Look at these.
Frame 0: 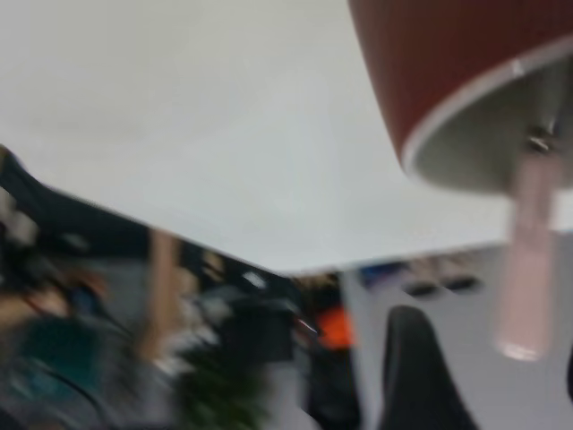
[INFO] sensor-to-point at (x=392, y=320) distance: 12 cm
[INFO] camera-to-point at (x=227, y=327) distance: 204 cm
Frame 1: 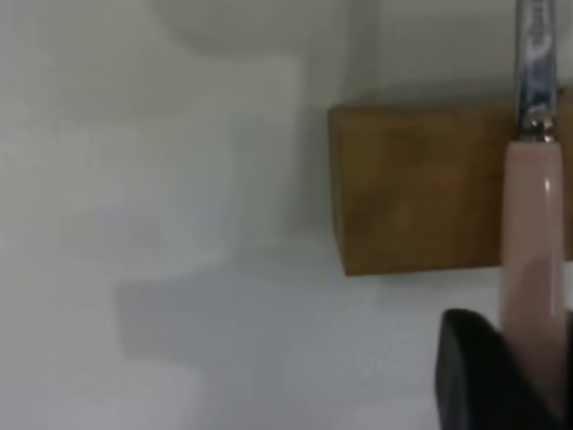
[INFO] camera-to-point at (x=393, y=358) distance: 15 cm
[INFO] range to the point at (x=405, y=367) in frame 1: 15 cm
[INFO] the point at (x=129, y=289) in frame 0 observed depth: 141 cm
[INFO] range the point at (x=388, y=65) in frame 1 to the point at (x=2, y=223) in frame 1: 9 cm
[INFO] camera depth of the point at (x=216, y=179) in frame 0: 37 cm
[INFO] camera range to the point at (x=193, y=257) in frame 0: 162 cm
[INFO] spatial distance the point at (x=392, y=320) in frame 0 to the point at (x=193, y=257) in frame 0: 154 cm
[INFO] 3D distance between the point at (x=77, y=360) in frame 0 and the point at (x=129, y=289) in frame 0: 21 cm
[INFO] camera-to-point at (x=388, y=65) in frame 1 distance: 13 cm
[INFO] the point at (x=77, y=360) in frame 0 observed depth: 129 cm
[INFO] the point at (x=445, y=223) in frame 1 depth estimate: 11 cm
